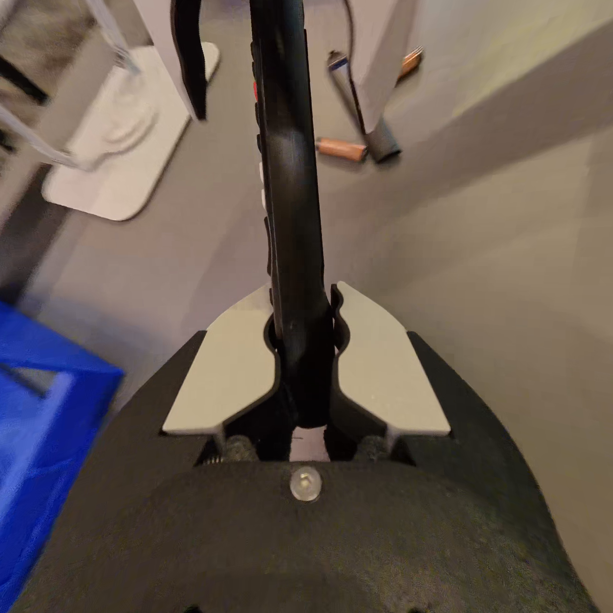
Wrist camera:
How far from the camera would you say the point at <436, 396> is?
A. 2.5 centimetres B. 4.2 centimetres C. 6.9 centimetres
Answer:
C. 6.9 centimetres
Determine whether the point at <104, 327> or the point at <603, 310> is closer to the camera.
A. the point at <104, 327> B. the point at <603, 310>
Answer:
B. the point at <603, 310>
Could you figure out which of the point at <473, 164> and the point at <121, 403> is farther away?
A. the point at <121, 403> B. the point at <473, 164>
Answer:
A. the point at <121, 403>
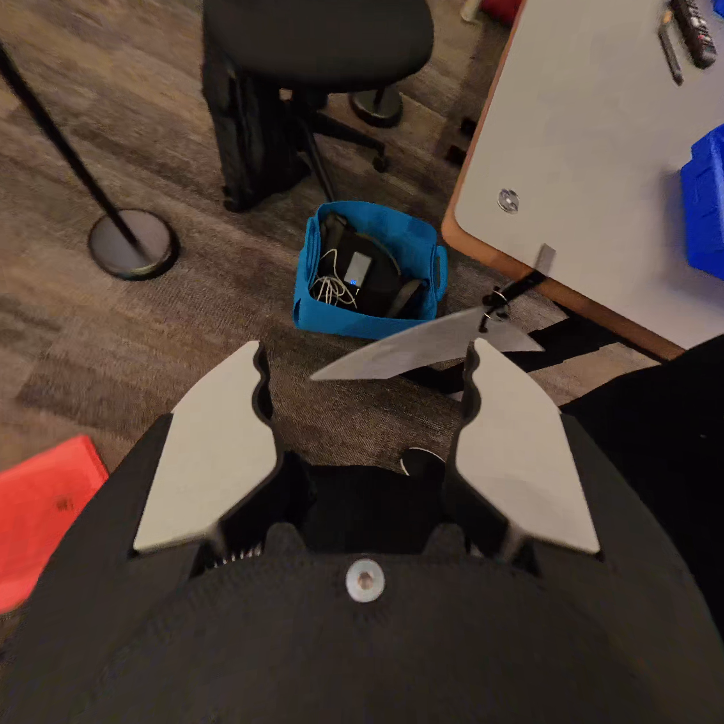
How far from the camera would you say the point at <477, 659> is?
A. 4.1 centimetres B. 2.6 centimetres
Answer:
A. 4.1 centimetres
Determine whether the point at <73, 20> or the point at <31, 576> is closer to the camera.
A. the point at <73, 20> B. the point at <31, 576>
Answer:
B. the point at <31, 576>
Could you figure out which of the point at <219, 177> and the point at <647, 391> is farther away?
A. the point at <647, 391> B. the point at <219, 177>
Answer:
B. the point at <219, 177>
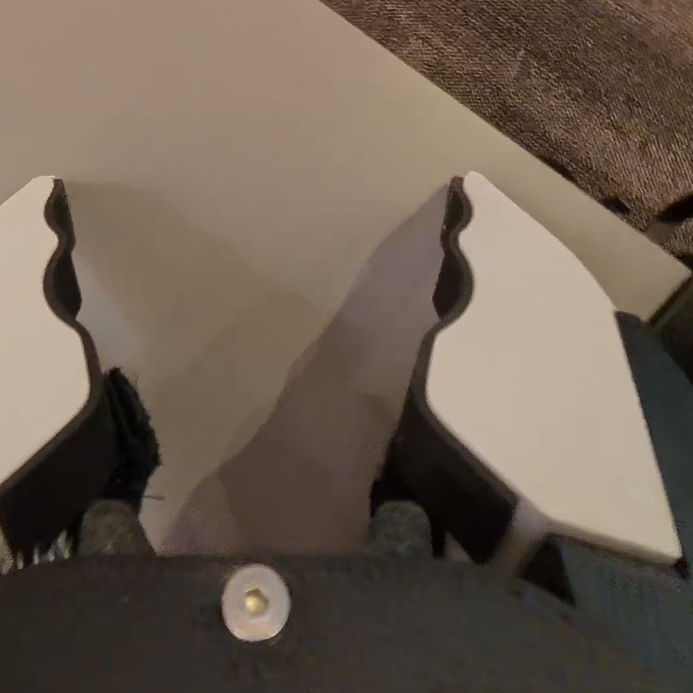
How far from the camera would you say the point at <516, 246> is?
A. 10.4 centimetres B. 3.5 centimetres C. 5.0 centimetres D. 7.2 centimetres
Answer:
A. 10.4 centimetres
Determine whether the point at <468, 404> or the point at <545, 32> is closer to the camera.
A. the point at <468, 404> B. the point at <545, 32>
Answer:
A. the point at <468, 404>
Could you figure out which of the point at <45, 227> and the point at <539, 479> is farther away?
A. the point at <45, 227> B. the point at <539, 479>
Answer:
A. the point at <45, 227>
